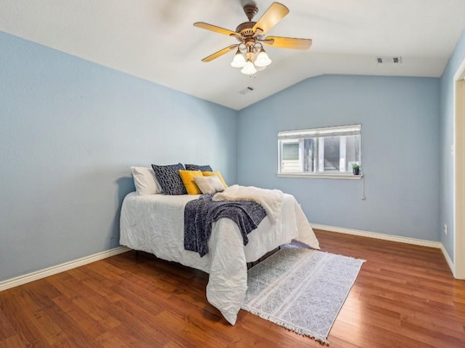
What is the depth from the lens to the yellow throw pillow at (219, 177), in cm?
365.6
